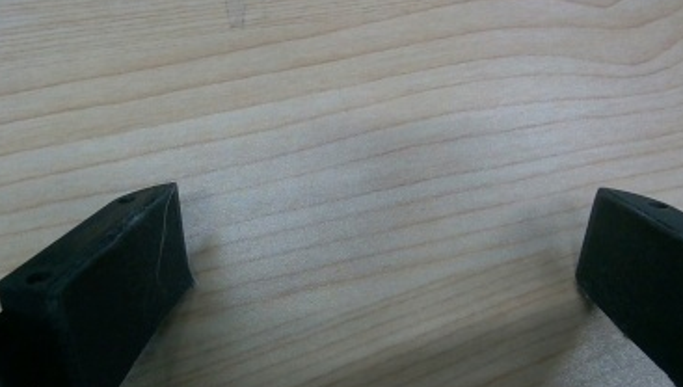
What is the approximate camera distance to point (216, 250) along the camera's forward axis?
101mm

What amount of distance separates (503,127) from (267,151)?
0.221 feet

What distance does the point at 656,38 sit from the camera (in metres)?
0.13

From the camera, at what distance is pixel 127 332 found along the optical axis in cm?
6.7

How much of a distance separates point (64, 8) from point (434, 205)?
13.7 cm

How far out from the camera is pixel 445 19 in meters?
0.13

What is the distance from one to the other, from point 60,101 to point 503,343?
0.453 ft

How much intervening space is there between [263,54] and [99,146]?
54 millimetres

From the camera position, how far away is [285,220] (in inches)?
4.10

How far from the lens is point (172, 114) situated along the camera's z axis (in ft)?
0.39

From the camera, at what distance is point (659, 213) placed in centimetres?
6.9

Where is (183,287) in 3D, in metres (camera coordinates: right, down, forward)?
(-0.036, 0.022, 0.094)

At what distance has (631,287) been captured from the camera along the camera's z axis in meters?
0.07

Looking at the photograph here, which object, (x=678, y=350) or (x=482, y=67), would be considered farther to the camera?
(x=482, y=67)

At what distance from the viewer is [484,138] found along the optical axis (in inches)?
4.45

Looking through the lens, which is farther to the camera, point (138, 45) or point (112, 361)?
point (138, 45)

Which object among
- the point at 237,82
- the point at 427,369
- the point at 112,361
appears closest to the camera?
the point at 112,361

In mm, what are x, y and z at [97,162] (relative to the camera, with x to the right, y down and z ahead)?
(-67, -9, 111)

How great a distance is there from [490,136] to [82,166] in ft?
0.37

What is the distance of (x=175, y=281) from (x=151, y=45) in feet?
0.27

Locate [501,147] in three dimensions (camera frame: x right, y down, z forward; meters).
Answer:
(0.045, -0.013, 0.112)

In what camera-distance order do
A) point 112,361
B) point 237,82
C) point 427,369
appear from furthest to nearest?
1. point 237,82
2. point 427,369
3. point 112,361
